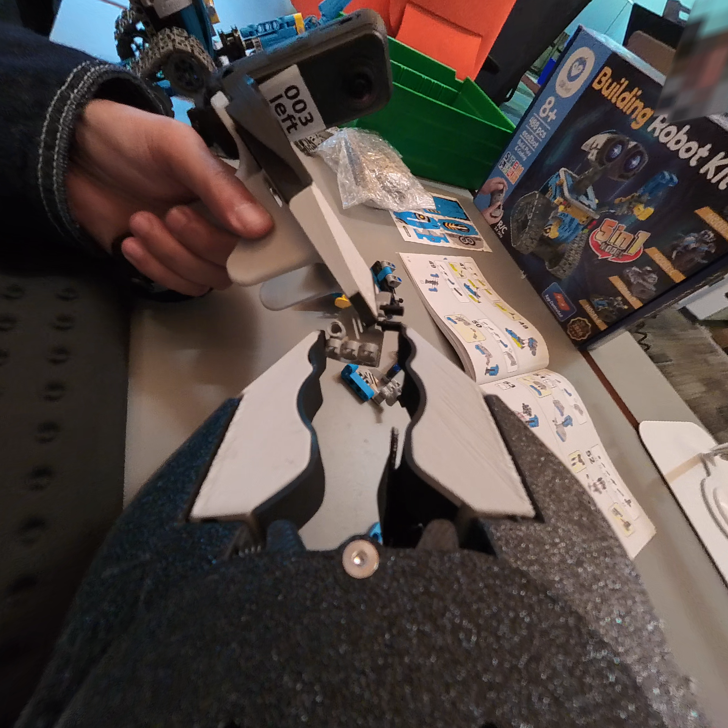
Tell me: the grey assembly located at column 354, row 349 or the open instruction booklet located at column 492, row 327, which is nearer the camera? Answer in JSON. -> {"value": "grey assembly"}
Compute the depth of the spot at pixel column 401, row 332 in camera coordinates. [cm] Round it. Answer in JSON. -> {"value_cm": 13}
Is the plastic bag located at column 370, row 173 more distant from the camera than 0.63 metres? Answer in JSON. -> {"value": false}
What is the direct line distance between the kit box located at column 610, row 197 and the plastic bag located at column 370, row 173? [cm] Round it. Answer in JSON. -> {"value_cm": 28}
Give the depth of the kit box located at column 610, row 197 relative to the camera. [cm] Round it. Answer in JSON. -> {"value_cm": 36}
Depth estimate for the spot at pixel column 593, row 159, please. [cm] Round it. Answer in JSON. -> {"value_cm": 37}
